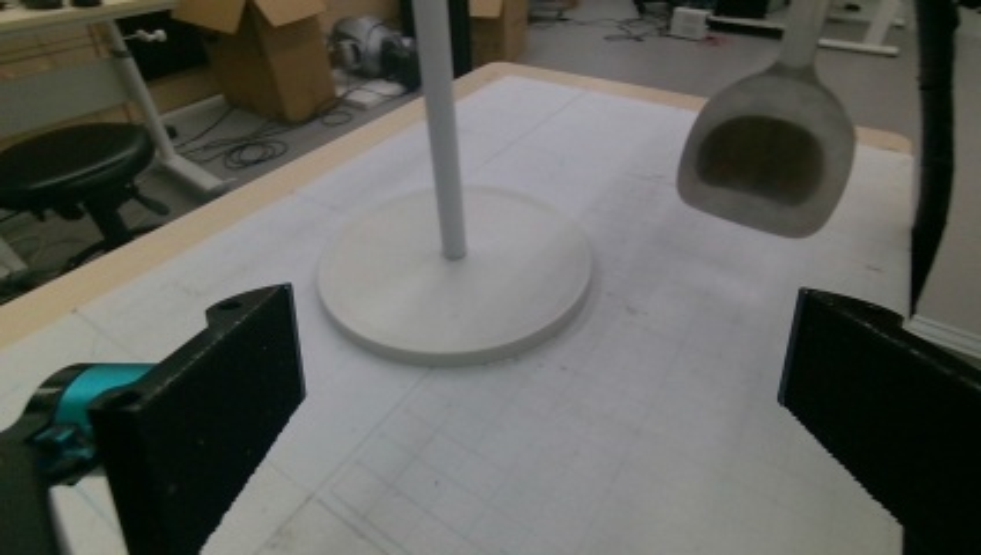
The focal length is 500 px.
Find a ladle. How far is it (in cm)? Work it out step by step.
Pixel: (766, 156)
Edges: (723, 91), (854, 135)
Span in the image = √((854 - 723)² + (135 - 91)²) = 138 px
Actual span ≈ 6.9 cm
Depth = focal length × actual span / span in the image = 500 × 6.9 / 138 = 25.0 cm
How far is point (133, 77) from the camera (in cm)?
160.1
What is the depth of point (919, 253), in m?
0.398
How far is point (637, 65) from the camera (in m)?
2.591
